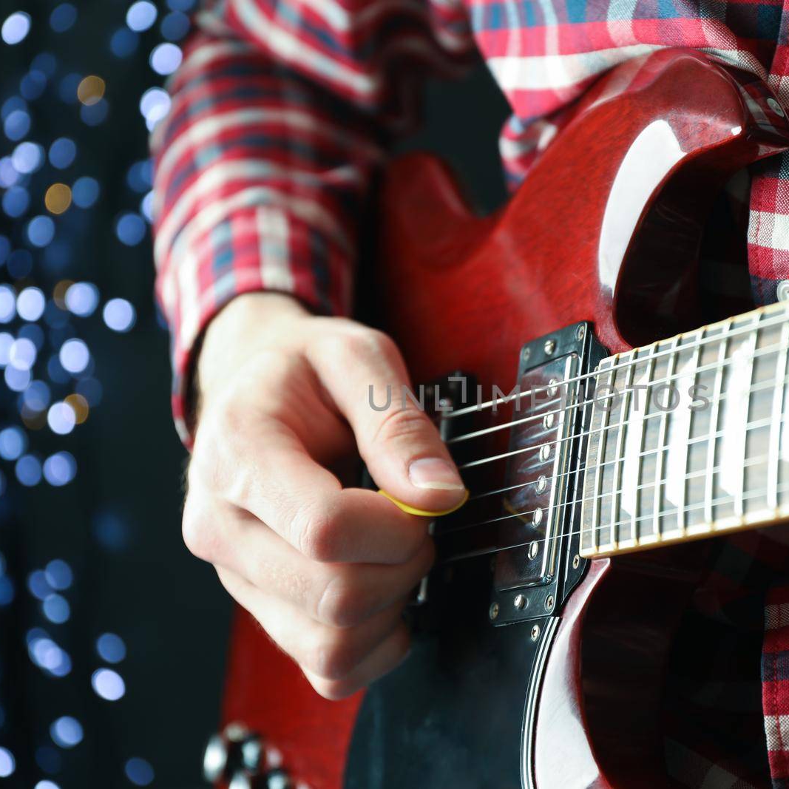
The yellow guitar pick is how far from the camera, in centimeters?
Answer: 47
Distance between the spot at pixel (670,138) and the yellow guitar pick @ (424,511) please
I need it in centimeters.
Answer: 14
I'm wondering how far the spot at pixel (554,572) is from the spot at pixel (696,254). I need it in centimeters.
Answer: 11
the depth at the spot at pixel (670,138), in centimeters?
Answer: 45
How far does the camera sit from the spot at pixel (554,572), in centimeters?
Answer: 44
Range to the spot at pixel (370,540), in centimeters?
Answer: 46
